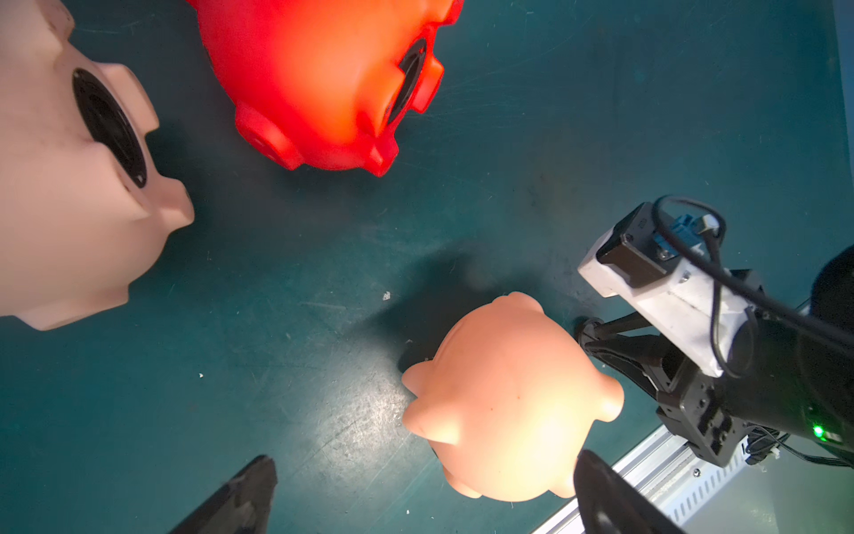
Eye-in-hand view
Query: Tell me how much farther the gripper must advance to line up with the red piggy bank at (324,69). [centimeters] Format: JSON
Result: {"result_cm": 7.8}
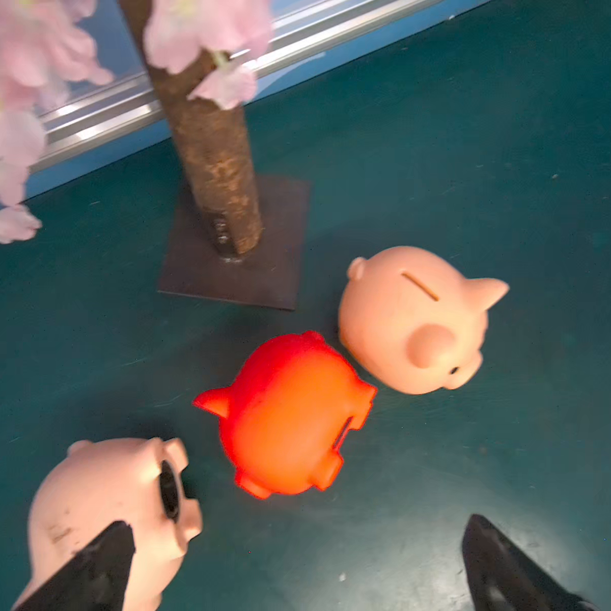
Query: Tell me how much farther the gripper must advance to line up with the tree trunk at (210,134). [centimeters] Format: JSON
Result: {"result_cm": 17.0}
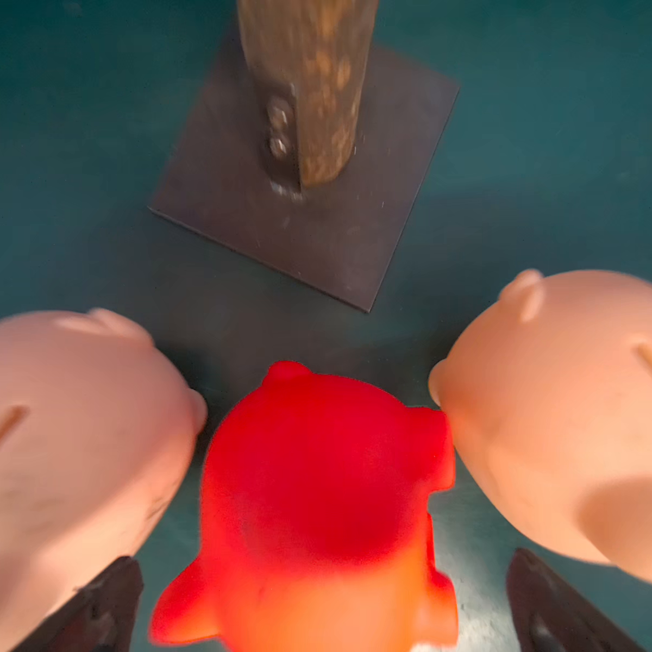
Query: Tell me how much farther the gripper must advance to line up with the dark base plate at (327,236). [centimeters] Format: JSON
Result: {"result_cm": 15.5}
